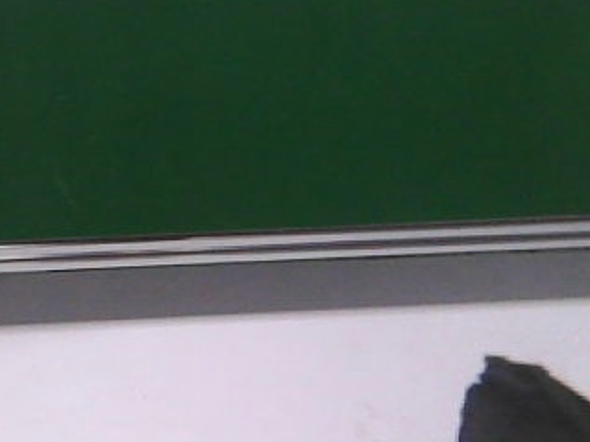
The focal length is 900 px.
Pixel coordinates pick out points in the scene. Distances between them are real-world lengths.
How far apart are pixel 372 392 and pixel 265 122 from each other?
0.121m

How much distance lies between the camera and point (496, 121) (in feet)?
1.250

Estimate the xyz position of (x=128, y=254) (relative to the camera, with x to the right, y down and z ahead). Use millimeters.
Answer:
(-61, 12, 329)

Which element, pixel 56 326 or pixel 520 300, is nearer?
pixel 56 326

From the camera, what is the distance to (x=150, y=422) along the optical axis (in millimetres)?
361

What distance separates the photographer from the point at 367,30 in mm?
399

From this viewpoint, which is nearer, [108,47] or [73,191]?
[73,191]

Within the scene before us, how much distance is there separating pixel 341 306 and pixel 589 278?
0.376 ft

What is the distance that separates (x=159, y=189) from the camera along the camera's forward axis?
34.0 cm

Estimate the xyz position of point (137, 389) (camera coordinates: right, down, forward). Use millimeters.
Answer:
(-64, 69, 368)

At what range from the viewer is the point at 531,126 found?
0.382 metres

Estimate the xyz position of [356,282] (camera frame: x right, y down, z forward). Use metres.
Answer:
(0.027, 0.027, 0.410)

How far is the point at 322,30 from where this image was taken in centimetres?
39.5

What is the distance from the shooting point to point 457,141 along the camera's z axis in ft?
1.222

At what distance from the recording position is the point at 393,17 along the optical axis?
40.5 centimetres

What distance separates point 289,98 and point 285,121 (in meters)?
0.012

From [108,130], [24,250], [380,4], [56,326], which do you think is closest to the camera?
[24,250]

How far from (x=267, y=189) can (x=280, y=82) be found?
0.179 feet

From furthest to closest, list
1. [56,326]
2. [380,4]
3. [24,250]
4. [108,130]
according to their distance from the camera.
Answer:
[380,4], [56,326], [108,130], [24,250]

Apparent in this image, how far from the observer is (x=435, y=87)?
386 millimetres

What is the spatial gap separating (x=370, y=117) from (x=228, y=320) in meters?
0.105

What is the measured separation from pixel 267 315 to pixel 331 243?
0.068 m
